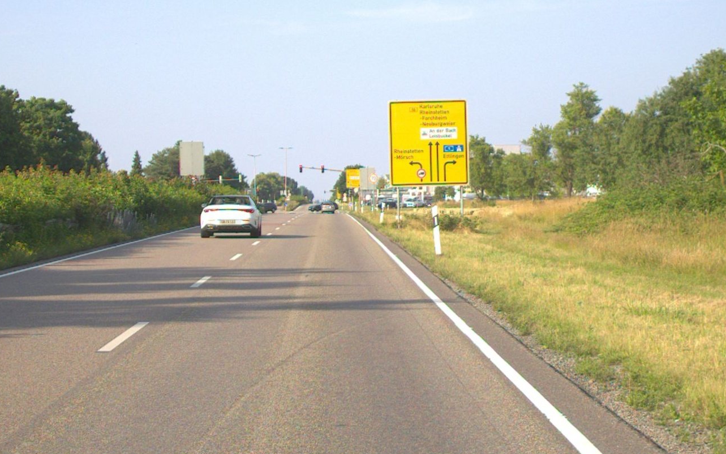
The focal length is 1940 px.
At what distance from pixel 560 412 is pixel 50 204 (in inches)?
1256

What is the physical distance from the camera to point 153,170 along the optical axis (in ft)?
237

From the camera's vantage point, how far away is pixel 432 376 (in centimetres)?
1577

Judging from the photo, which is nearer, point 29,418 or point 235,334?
point 29,418

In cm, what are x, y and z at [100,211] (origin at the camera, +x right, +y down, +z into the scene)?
(-729, -43, 5373)

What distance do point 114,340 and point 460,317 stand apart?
17.2 feet

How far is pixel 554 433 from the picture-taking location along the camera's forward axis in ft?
39.4

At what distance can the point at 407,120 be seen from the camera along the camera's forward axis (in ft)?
242

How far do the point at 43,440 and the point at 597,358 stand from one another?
22.8 feet

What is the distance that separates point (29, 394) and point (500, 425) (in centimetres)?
369

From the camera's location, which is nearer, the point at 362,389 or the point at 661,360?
the point at 362,389

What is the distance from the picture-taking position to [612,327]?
20.5m

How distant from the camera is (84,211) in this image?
165 feet

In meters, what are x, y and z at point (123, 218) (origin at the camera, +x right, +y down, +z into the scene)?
(-7.16, -0.25, 57.93)

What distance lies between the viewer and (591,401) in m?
14.1

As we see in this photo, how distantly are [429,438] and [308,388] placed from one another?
3.02m

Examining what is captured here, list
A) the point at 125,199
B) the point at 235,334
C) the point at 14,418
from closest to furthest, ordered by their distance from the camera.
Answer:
1. the point at 14,418
2. the point at 235,334
3. the point at 125,199

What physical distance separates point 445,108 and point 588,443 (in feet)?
205

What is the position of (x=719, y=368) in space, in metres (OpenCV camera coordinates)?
(2.93, 1.16, 15.99)

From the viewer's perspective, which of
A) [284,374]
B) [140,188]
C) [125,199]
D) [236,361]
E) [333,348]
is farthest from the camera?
[140,188]

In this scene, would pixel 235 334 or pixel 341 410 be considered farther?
pixel 235 334

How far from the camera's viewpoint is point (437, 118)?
73.8 metres

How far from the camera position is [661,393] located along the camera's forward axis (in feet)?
45.6
